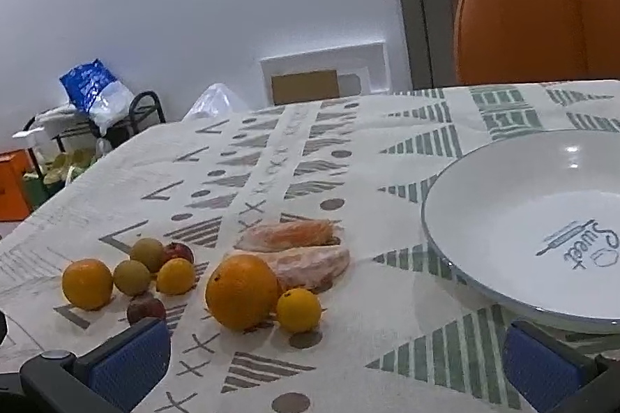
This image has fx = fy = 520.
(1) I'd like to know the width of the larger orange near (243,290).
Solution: 1.5 inches.
